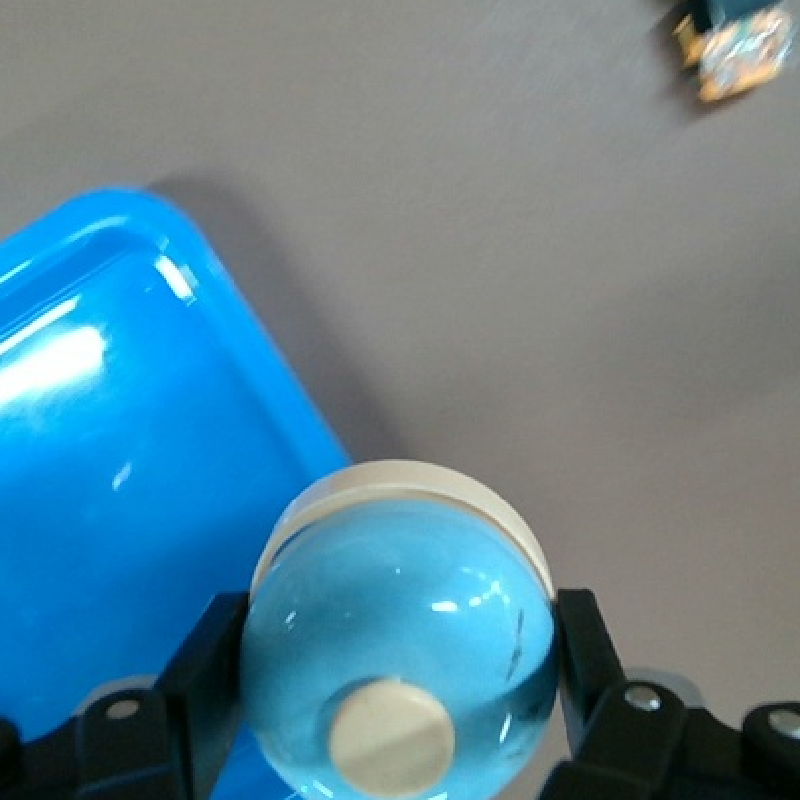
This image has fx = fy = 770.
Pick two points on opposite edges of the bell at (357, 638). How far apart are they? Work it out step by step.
Physical size ≈ 5.4 cm
Edges: (243, 638), (554, 638)
Apparent size = 554 - 243 = 311 px
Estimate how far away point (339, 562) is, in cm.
12.5
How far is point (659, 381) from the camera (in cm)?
32.9
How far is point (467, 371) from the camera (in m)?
0.326
